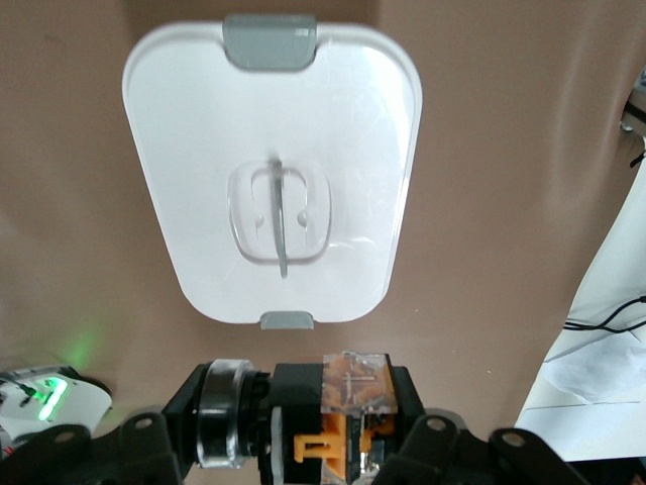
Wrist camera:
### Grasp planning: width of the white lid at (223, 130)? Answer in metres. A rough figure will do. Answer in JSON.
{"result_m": 0.24}

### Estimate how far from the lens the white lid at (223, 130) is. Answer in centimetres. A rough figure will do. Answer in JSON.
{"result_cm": 32}

